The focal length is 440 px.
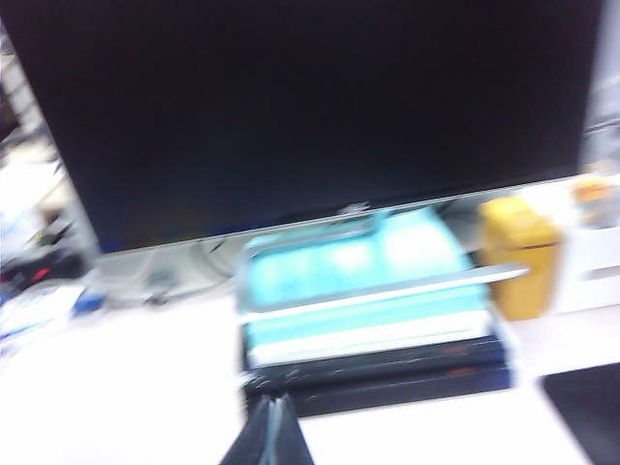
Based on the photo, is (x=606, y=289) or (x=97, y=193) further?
(x=606, y=289)

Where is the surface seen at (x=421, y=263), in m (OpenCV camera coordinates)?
(0.123, 0.038, 0.509)

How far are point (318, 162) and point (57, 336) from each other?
465 millimetres

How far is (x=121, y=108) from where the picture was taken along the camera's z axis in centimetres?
37.0

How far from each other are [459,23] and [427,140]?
0.103 m

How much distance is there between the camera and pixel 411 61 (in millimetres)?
383

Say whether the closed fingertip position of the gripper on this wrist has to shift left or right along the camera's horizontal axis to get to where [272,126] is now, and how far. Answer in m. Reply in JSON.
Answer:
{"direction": "left", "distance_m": 0.030}

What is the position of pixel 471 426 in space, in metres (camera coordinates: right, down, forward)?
(0.154, 0.194, 0.439)

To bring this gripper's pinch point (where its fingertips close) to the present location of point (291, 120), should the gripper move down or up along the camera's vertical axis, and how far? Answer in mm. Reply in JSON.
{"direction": "up", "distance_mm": 136}

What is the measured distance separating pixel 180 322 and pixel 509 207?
45.7 cm

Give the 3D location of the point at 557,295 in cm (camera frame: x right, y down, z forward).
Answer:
(29.6, 7.9, 54.1)

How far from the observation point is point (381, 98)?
396mm

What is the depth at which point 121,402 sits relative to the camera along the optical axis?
509mm

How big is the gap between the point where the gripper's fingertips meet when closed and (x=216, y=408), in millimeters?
434

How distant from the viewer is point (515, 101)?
417 mm

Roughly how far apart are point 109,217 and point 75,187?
4.0 cm

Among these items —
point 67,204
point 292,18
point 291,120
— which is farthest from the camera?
point 67,204

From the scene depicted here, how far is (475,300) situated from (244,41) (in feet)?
1.118

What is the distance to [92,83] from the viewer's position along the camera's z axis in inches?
14.07

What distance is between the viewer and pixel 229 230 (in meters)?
0.450

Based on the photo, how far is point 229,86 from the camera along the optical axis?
0.372 meters

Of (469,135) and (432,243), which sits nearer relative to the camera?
(469,135)

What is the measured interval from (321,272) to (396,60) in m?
0.246

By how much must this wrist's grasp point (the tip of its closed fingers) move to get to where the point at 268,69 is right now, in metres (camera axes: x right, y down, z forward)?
(-0.030, -0.172, 0.274)

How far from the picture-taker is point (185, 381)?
0.525 m

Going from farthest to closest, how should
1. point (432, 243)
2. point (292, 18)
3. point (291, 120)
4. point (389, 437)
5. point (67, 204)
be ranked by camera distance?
point (67, 204)
point (432, 243)
point (389, 437)
point (291, 120)
point (292, 18)

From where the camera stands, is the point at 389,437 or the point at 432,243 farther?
the point at 432,243
